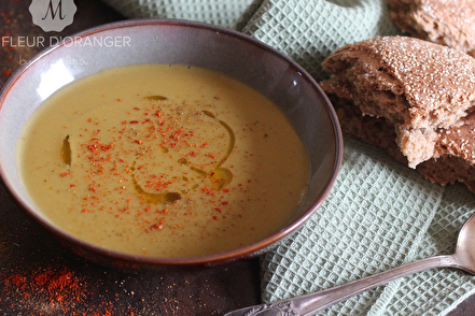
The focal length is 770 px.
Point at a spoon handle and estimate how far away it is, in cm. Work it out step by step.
Position in the image: (344, 289)
Opposite edges: (225, 315), (453, 257)
Size in pixels = sqrt((453 - 225)**2 + (315 - 257)**2) = 235 px
Physical size ~ 12.4 cm
Depth = focal length * physical size / size in pixels = 770 * 12.4 / 235 = 40.6 cm
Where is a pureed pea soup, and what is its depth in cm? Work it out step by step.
Position in the image: (163, 161)
Opposite edges: (18, 151), (307, 172)
Size in pixels = sqrt((307 - 18)**2 + (172 - 151)**2) = 290 px
Physical size ~ 16.2 cm
Depth = focal length * physical size / size in pixels = 770 * 16.2 / 290 = 43.0 cm
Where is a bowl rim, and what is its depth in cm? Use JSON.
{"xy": [166, 260], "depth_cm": 36.8}
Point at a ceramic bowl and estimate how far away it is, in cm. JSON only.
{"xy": [170, 52], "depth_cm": 48.9}
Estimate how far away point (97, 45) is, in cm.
47.4
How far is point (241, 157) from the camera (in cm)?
44.0
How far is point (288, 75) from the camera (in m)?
0.468
